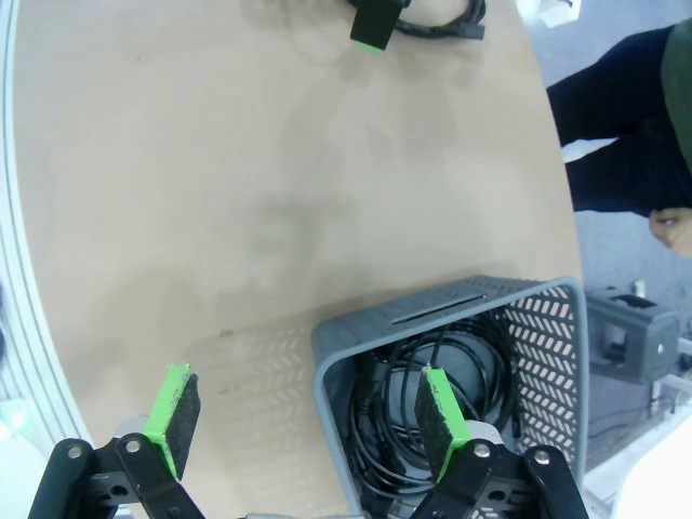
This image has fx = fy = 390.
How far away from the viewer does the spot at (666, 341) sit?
109.9cm.
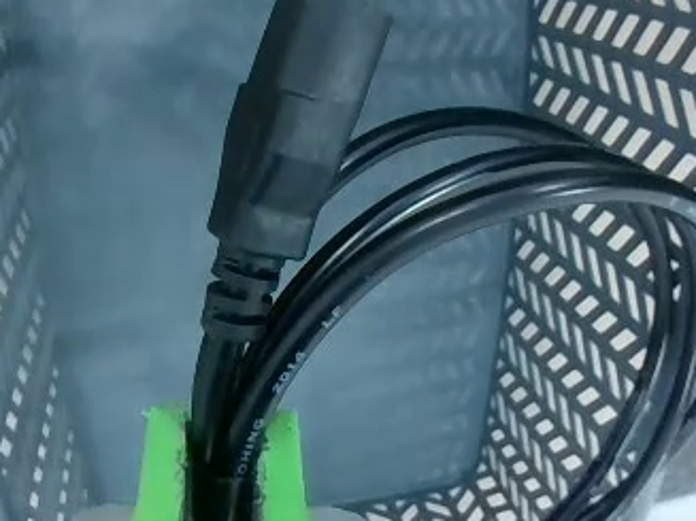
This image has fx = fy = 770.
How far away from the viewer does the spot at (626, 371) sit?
26.8cm.
